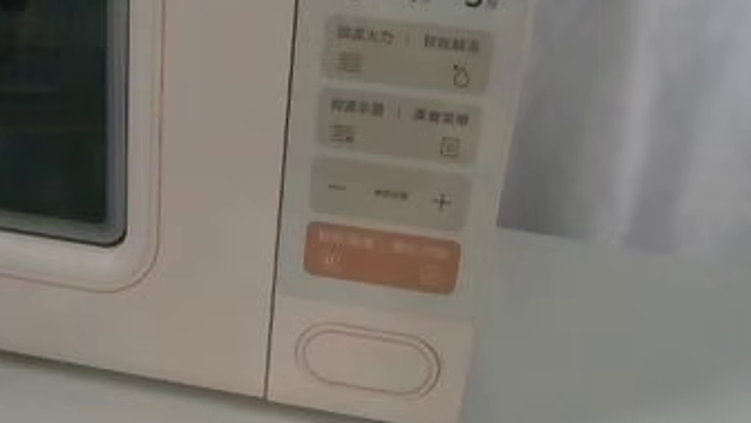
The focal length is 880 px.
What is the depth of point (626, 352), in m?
0.458
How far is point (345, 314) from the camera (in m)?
0.351
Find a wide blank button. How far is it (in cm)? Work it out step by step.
Pixel: (369, 359)
Edge pixels: (296, 349), (439, 371)
Apparent size = sqrt((439 - 296)^2 + (371 - 349)^2) = 145 px
True size ≈ 5.9 cm
Distance = focal length * true size / apparent size = 880 * 5.9 / 145 = 35.8 cm
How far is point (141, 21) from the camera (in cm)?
32.7
